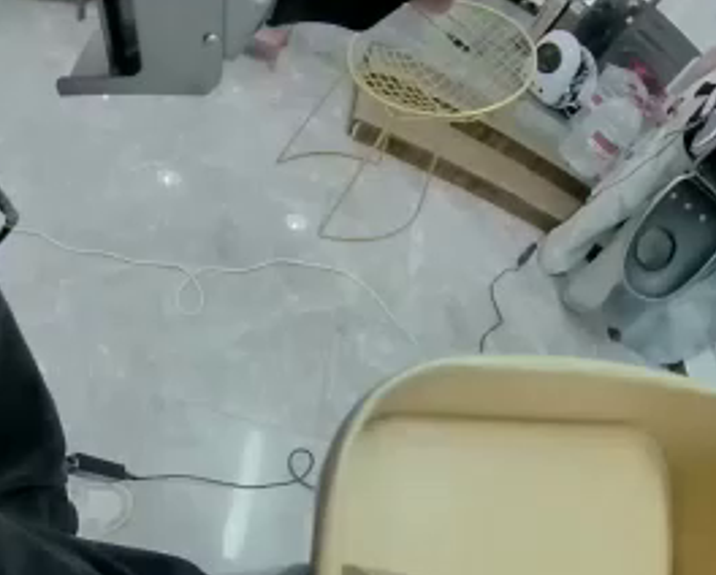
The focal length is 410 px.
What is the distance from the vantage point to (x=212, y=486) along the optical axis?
769 millimetres

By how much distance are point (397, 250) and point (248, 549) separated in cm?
104.2

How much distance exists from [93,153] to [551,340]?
176.0 centimetres

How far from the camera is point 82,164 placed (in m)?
1.11

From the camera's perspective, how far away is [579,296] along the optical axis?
1.70 metres

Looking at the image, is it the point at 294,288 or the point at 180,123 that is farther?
the point at 180,123

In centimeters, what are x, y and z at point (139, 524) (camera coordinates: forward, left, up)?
(66.3, 44.1, -46.8)

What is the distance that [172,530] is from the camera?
0.68 m

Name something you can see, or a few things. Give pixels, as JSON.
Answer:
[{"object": "container", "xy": [538, 527]}]

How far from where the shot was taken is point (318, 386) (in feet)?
3.33

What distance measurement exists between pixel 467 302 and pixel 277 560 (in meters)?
1.04

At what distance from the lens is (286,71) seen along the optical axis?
185.4 centimetres

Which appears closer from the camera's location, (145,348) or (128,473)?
(128,473)

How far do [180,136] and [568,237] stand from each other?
156.4 cm

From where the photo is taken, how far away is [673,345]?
1719mm

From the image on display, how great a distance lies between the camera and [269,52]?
1.91 m

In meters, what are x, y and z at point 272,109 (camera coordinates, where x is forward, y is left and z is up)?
(1.630, 0.336, 0.734)

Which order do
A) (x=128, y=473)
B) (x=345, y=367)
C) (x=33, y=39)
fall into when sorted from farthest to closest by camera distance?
(x=33, y=39), (x=345, y=367), (x=128, y=473)
